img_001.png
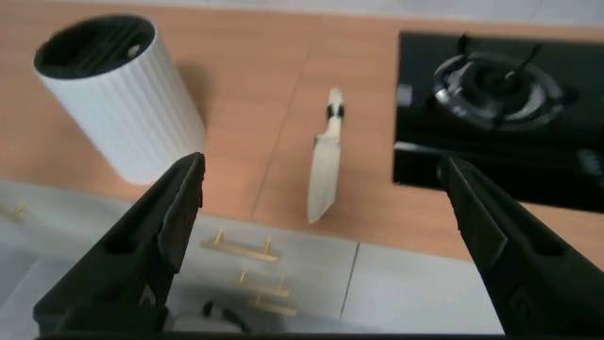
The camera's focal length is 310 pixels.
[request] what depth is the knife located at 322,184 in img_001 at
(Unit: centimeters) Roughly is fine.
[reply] 45
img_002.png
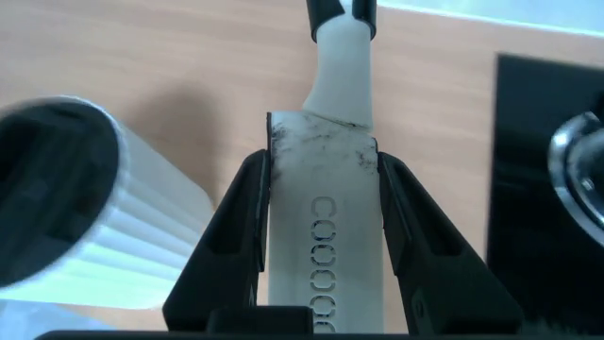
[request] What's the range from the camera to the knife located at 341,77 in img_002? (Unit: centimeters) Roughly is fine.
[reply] 13
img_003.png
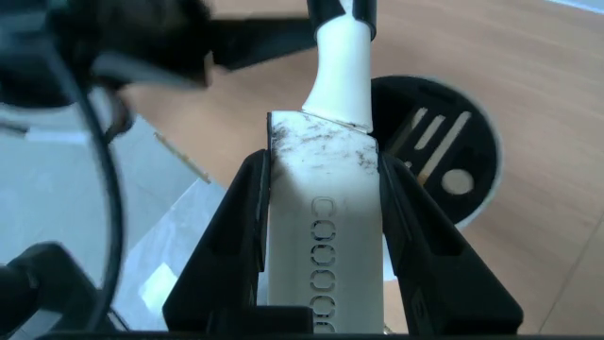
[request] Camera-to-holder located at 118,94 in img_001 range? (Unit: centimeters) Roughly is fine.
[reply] 36
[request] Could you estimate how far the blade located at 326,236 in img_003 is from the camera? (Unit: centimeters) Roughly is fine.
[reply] 12
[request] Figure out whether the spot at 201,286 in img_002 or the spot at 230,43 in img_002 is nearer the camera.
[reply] spot at 201,286 in img_002
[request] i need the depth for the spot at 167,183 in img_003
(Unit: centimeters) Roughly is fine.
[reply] 142
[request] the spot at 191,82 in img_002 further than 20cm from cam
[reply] yes
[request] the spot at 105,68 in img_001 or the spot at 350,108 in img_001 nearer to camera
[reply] spot at 105,68 in img_001
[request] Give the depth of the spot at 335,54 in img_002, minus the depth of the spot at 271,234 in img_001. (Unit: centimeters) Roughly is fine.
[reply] -40
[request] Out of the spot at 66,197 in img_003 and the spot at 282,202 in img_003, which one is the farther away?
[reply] spot at 66,197 in img_003
